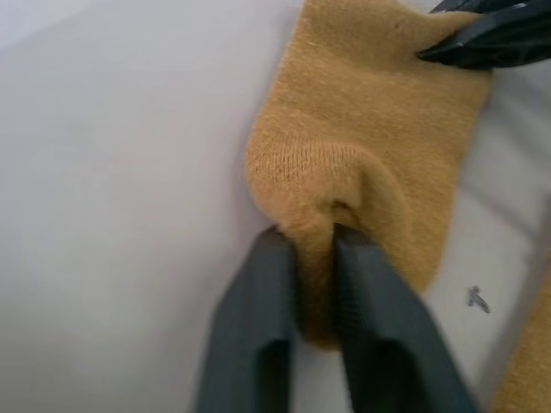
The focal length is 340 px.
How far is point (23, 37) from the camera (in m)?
0.13
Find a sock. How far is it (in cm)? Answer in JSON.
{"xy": [362, 128], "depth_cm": 12.7}
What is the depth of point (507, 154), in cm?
14.9
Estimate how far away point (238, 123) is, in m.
0.12
